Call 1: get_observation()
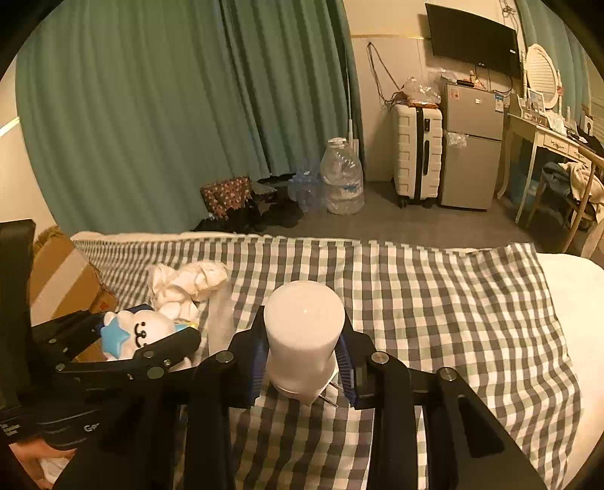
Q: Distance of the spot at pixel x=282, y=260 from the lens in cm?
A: It's roughly 25.5 centimetres from the lens.
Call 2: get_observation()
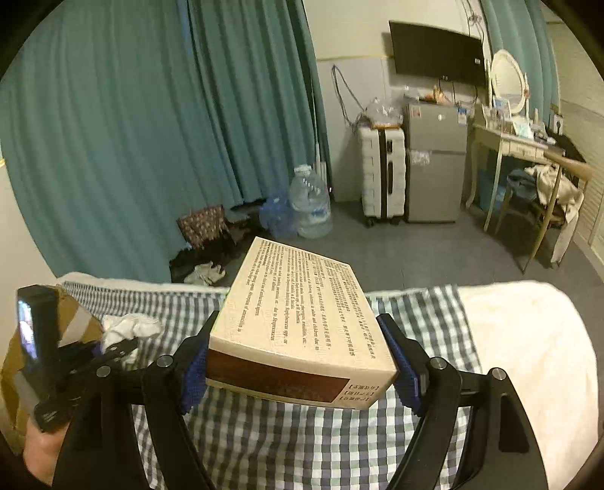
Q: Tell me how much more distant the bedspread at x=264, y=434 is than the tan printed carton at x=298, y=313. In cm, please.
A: by 8.8 centimetres
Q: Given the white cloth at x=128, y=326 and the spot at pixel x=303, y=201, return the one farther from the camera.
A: The spot at pixel x=303, y=201, it's more distant.
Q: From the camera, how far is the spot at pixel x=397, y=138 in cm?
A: The camera is 111.0 centimetres from the spot at pixel x=397, y=138.
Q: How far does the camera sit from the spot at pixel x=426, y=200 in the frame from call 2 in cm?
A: It's 130.9 centimetres away.
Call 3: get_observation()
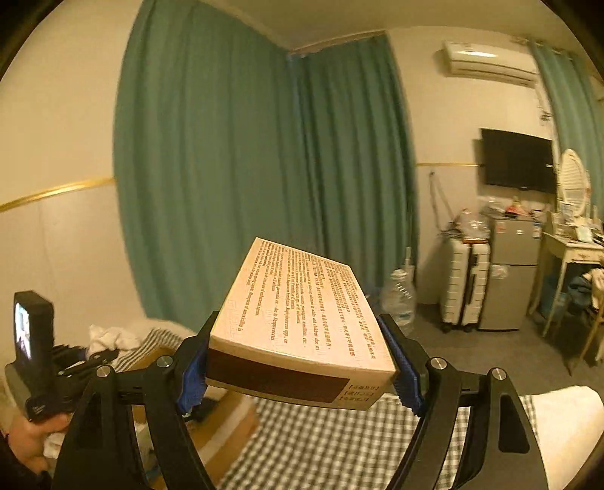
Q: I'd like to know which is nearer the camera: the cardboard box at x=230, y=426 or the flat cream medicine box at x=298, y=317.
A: The flat cream medicine box is nearer.
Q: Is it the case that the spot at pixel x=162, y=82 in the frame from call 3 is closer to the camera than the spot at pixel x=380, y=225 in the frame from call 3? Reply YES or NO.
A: YES
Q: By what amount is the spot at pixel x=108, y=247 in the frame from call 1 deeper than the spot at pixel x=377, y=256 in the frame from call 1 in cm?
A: Roughly 13.3 centimetres.
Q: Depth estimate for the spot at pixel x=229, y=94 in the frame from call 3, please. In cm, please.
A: 110.3 centimetres from the camera.
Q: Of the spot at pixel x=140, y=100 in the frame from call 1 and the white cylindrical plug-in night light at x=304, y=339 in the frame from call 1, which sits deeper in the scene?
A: The spot at pixel x=140, y=100 in the frame from call 1 is farther.
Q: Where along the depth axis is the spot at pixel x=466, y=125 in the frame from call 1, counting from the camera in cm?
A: I'd estimate 90.0 centimetres.
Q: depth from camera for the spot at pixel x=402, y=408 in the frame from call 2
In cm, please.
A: 17.7 centimetres, roughly.
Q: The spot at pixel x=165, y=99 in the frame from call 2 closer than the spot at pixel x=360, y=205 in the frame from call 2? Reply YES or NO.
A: YES
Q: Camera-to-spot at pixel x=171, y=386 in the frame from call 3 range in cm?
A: Looks like 6.0 centimetres.
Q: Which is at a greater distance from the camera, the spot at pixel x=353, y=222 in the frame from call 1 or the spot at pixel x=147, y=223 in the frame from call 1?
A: The spot at pixel x=353, y=222 in the frame from call 1 is the more distant one.
